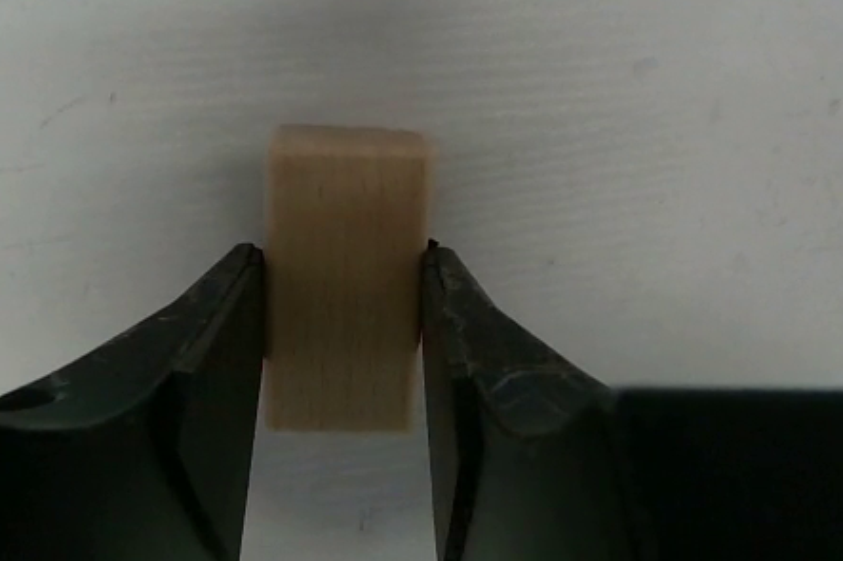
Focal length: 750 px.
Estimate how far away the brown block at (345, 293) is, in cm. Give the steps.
True size ≈ 5.7 cm
Opposite edges: (342, 428), (350, 130)
Size in pixels = sqrt((350 - 342)^2 + (428 - 130)^2) = 298 px
Distance = focal length * true size / size in pixels = 750 * 5.7 / 298 = 14.3 cm
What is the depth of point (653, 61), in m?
0.145
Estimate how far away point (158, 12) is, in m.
0.139
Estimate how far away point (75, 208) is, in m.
0.150
